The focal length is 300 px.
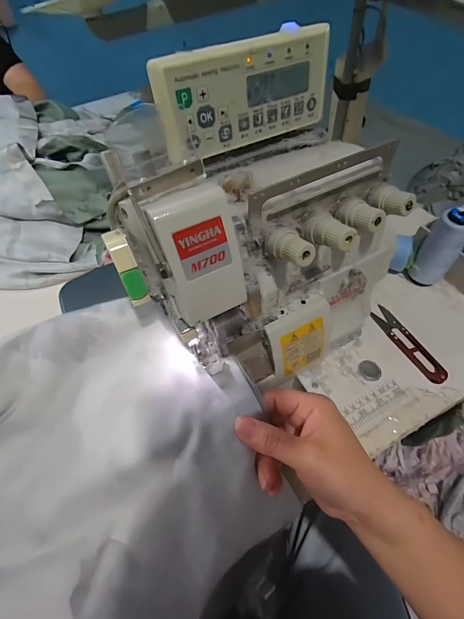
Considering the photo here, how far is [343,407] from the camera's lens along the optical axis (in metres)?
0.344

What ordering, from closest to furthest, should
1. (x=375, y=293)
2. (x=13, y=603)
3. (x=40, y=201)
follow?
(x=13, y=603) < (x=375, y=293) < (x=40, y=201)

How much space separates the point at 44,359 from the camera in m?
0.246

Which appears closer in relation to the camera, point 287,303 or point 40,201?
point 287,303

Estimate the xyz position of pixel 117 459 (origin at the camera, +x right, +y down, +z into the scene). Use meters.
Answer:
(-0.084, 0.110, 0.224)

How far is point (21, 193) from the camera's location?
492 mm

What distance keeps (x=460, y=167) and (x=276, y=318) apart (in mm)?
1910

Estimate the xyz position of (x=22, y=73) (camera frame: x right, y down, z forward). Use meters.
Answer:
(-0.680, -0.765, 0.986)

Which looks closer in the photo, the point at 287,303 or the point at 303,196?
the point at 303,196

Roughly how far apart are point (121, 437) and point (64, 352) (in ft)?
0.286

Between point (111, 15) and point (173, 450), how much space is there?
427mm

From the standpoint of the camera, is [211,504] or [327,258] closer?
[211,504]

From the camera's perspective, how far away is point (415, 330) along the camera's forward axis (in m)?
0.395

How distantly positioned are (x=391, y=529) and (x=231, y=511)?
4.62 inches

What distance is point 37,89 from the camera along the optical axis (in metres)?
1.033

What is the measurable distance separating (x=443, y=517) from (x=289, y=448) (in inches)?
41.11

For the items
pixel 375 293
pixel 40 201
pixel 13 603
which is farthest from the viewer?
pixel 40 201

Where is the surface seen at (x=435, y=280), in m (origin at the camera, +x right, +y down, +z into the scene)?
(0.293, -0.042, 0.437)

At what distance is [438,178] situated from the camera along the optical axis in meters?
1.644

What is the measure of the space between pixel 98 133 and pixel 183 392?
0.675m

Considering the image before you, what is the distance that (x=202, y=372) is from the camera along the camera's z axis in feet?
0.847

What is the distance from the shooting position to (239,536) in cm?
25.6

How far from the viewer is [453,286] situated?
430 mm
